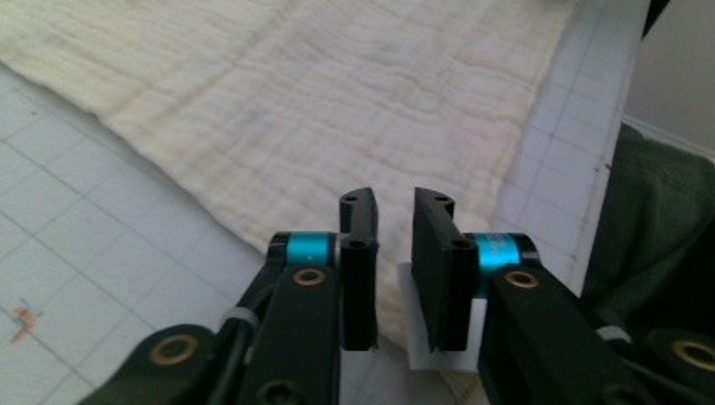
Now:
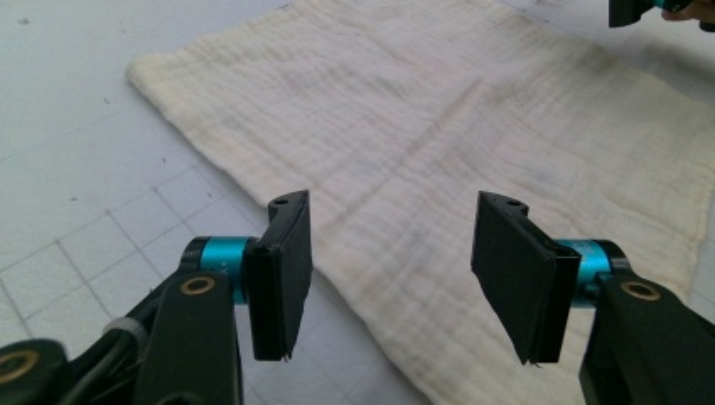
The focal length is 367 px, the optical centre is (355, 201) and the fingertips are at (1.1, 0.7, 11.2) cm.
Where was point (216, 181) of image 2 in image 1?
[42, 100]
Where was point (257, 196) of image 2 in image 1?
[80, 103]
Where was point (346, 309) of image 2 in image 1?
[169, 183]
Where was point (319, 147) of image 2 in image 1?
[156, 53]
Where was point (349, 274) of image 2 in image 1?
[174, 153]
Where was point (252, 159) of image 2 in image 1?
[76, 71]
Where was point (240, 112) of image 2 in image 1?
[64, 29]
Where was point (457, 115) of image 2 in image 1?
[303, 3]
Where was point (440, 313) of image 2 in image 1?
[273, 176]
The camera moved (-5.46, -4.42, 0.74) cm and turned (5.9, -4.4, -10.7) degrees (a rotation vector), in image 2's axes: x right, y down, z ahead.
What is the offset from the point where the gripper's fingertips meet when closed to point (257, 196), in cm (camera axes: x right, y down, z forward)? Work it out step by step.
Match in image 1: (80, 103)
Lens distortion: small
With the camera's turn undone = (80, 103) rotated by (-5.9, 4.4, 10.7) degrees = (146, 103)
Disparity in x = 146 - 257 = -111 px
Pixels from centre = 146 - 355 = -209 px
Depth = (focal length * move right - pixels from centre * move ahead) / disparity = (367 * (-5.46) - (-209) * 0.74) / (-111) = (-2003.82 - (-154.66)) / (-111) = -1849.16 / (-111) = 16.7 cm
Right of the camera = (x - centre x) * depth / focal length = (257 - 355) * 16.7 / 367 = -4.5 cm
Down from the camera = (y - centre y) * depth / focal length = (196 - 201) * 16.7 / 367 = -0.2 cm
Offset = (right, down, depth) - fingertips = (-4.5, -0.2, 16.7) - (1.1, 0.7, 11.2) = (-5.6, -0.9, 5.5) cm
If I closed now, would that point be between the fingertips? no
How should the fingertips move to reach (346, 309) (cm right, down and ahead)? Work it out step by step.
Match in image 1: (169, 183)
Lens distortion: small
With the camera's turn undone = (169, 183) rotated by (-5.9, 4.4, 10.7) degrees = (207, 190)
Disparity in x = 207 - 346 = -139 px
Pixels from centre = 207 - 355 = -148 px
Depth = (focal length * move right - pixels from centre * move ahead) / disparity = (367 * (-5.46) - (-148) * 0.74) / (-139) = (-2003.82 - (-109.52)) / (-139) = -1894.3 / (-139) = 13.6 cm
Right of the camera = (x - centre x) * depth / focal length = (346 - 355) * 13.6 / 367 = -0.3 cm
Down from the camera = (y - centre y) * depth / focal length = (309 - 201) * 13.6 / 367 = 4.0 cm
Offset = (right, down, depth) - fingertips = (-0.3, 4.0, 13.6) - (1.1, 0.7, 11.2) = (-1.4, 3.3, 2.4) cm
If I closed now, would that point be between the fingertips? no
